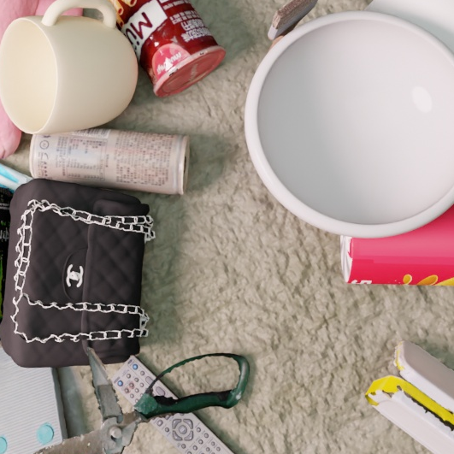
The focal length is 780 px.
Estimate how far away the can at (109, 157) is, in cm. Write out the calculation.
Edges: (29, 151), (187, 165)
Real size ≈ 14.0 cm
Size in the image = √((187 − 29)² + (165 − 151)²) = 159 px
Depth = focal length × real size / size in the image = 780 × 14.0 / 159 = 68.7 cm
